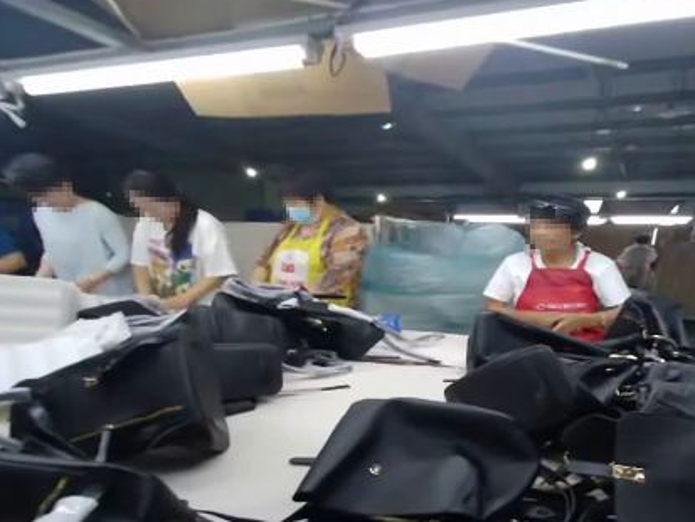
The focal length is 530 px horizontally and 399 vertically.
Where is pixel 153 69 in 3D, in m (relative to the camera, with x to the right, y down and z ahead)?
(-0.563, -0.734, 1.976)

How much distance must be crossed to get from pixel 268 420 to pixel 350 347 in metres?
0.504

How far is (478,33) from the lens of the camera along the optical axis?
4.740 feet

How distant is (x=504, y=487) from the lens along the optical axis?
0.555 m

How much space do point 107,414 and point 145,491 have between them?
320mm

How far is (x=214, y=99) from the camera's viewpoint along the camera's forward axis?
6.531 ft

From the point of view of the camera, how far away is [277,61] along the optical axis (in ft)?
5.730

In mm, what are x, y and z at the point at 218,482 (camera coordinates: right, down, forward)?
(-186, 416, 715)

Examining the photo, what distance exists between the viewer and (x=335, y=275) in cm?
204.5

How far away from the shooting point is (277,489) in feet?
2.216

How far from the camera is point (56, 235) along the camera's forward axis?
9.381 feet

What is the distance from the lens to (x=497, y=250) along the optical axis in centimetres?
307.2

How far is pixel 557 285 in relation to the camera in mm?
1753

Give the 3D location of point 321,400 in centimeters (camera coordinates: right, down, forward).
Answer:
(-5.6, 38.6, 107.1)
